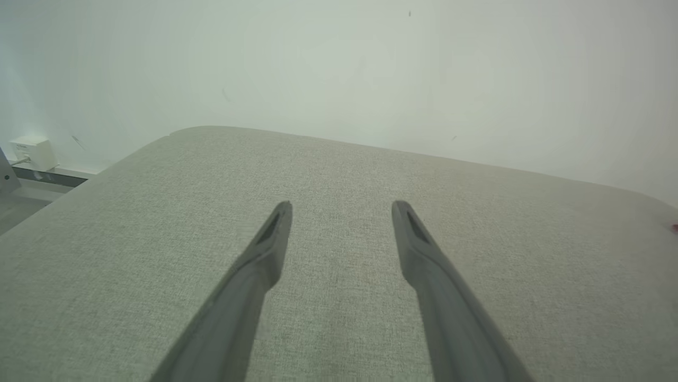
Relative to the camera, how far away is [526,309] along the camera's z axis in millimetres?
221

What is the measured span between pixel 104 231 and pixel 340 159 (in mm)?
298

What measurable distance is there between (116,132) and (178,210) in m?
0.668

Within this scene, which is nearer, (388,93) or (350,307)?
(350,307)

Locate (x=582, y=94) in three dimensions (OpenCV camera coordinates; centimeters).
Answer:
(57.2, -25.5, 58.3)

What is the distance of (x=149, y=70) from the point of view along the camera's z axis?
0.612 m

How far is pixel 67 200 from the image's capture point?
279mm

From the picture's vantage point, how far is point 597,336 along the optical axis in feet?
0.689

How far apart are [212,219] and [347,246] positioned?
141 millimetres

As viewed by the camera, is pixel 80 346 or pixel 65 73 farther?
pixel 65 73

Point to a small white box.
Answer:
(33, 153)

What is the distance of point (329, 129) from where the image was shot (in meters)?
0.667

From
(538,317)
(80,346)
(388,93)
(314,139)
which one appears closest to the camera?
(80,346)

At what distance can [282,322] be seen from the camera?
0.191 meters

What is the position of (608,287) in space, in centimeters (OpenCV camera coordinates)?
(27.5, 8.8, 25.1)

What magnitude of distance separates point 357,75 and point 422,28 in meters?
0.165

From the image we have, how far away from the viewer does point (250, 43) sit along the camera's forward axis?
1.882 ft

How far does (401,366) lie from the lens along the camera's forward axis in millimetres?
178
